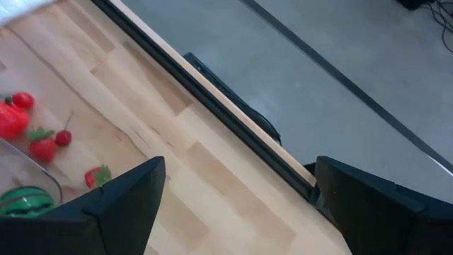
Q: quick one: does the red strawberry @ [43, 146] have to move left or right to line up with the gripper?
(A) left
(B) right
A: (B)
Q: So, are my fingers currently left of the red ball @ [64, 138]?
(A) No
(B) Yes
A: (A)
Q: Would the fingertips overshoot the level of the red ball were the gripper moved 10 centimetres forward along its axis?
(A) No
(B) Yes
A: (A)
